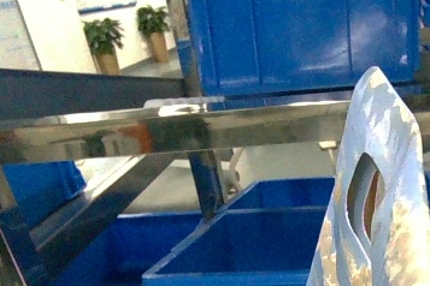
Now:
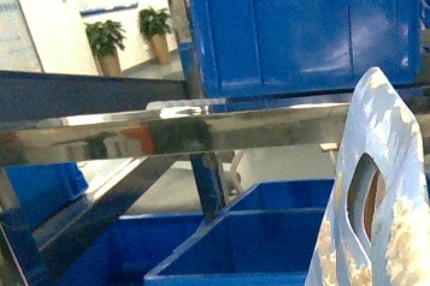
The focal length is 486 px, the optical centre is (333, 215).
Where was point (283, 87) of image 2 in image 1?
[282, 85]
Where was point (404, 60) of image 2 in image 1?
[402, 58]
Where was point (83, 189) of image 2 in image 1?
[81, 187]
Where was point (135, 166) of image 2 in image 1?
[133, 164]
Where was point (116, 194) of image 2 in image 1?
[114, 192]
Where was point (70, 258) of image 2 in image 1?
[68, 257]
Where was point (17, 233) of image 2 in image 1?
[14, 232]
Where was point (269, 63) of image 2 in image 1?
[267, 61]
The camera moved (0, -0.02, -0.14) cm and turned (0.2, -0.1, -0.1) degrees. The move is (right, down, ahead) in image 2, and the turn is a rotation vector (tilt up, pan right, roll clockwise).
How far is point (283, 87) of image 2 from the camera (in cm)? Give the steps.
In image 1: (282, 85)
Lens distortion: small
Without the rotation = (282, 85) rotated by (-0.2, 0.1, 0.1) degrees = (283, 87)
Disparity in x = 283 − 283 = 0 px, too small to triangulate
Depth by eye ≈ 71.9 cm
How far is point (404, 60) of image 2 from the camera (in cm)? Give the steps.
In image 1: (402, 58)
Lens distortion: small
Without the rotation = (402, 58) rotated by (-0.2, 0.1, 0.1) degrees = (403, 60)
Disparity in x = 403 − 404 = -1 px, too small to triangulate
Depth by eye ≈ 69.4 cm
